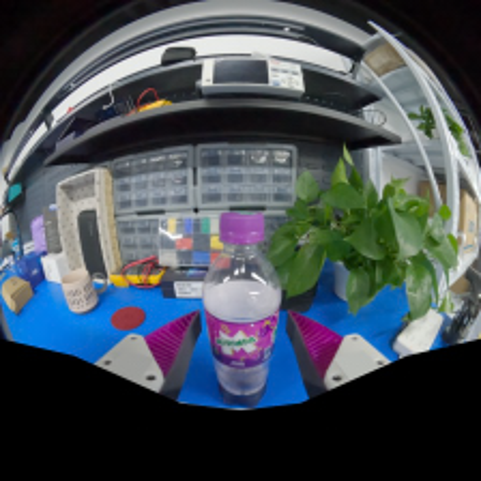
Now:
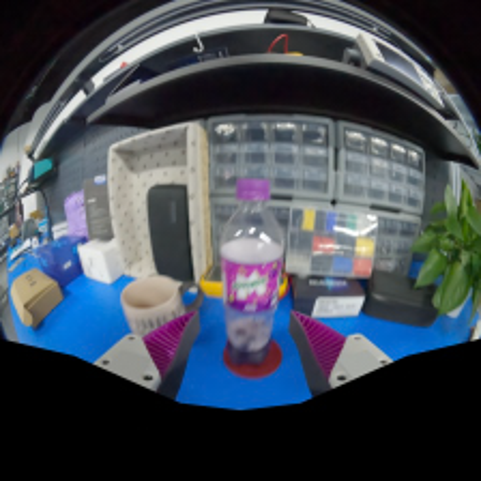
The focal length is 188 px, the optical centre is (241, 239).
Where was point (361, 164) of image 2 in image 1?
[218, 175]
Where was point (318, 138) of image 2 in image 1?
[181, 162]
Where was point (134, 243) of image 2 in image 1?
[75, 254]
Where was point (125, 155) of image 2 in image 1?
[66, 189]
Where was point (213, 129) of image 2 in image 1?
[115, 168]
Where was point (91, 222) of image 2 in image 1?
[48, 239]
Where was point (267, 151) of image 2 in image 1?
[147, 179]
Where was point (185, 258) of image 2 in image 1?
[100, 260]
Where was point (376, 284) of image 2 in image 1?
hidden
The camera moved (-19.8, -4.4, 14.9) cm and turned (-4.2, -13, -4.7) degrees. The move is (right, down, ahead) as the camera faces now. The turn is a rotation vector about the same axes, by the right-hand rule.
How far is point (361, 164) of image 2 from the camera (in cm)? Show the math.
In image 1: (218, 175)
Lens distortion: too large to triangulate
Depth ≈ 31.5 cm
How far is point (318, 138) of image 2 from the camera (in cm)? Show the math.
In image 1: (181, 162)
Lens distortion: too large to triangulate
Depth ≈ 31.9 cm
